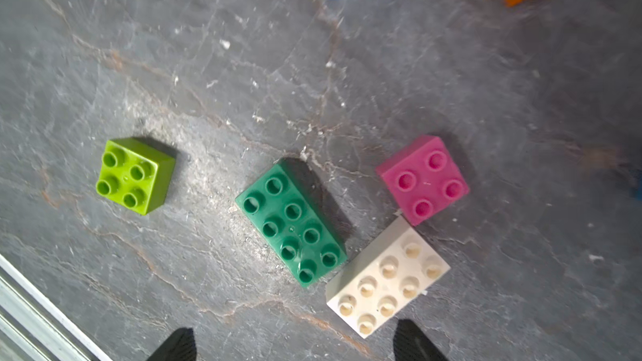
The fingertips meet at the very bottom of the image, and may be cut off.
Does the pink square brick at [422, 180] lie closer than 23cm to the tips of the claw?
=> Yes
